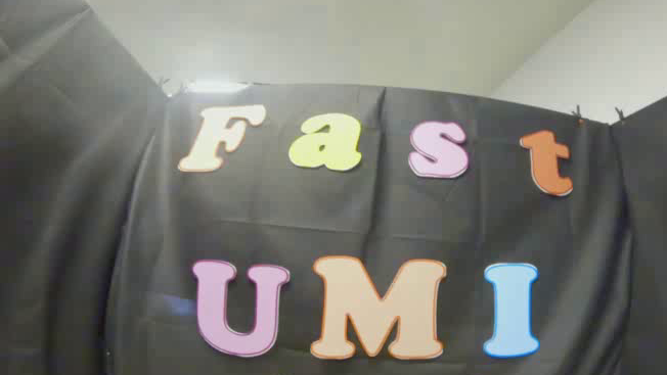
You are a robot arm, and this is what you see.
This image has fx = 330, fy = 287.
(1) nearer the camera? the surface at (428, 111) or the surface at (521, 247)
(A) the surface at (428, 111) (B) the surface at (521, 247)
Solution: (B) the surface at (521, 247)
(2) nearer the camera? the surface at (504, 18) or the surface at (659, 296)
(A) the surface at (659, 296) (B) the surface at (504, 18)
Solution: (A) the surface at (659, 296)
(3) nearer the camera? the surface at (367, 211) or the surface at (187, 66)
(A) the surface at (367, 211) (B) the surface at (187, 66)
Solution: (A) the surface at (367, 211)
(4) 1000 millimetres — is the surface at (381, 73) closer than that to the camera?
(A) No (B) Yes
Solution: (A) No
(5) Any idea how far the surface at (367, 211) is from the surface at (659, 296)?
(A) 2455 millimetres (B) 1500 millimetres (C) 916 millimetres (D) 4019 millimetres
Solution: (C) 916 millimetres
